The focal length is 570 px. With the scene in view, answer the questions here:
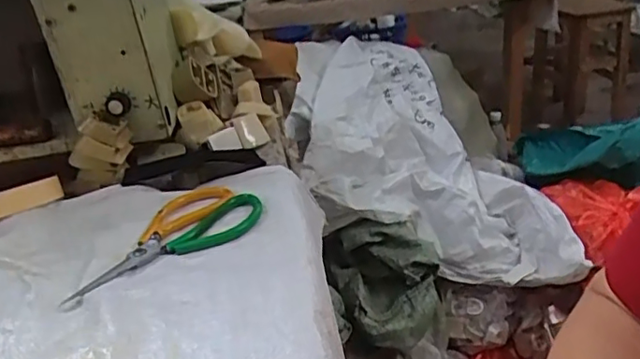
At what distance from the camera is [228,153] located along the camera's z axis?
0.654 meters

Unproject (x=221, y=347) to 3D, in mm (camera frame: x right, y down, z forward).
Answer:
(-69, 117, 399)

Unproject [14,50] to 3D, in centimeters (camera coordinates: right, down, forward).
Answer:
(-39.3, -16.6, 73.9)

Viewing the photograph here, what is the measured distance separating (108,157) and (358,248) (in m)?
0.509

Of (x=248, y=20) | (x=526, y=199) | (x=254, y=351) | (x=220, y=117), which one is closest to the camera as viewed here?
(x=254, y=351)

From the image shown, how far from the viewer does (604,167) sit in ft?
4.329

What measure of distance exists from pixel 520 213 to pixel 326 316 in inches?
35.19

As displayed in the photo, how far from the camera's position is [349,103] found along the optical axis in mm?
1280

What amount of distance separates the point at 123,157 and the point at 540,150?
1.066 metres

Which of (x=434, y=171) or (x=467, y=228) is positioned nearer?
(x=467, y=228)

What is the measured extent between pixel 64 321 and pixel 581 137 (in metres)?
1.277

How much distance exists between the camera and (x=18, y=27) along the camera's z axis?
0.687 meters

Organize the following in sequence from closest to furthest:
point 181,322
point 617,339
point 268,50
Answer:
point 617,339, point 181,322, point 268,50

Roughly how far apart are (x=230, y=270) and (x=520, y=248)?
83.6 centimetres

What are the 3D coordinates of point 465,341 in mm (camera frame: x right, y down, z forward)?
(296, 330, 1167)

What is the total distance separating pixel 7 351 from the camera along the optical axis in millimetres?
422

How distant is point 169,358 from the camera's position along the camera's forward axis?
0.397 m

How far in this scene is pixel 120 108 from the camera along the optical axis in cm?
63.3

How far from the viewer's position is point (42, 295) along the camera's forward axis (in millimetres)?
481

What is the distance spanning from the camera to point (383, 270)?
1073mm

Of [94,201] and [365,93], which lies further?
[365,93]

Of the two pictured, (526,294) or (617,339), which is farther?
(526,294)

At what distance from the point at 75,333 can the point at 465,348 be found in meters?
0.923
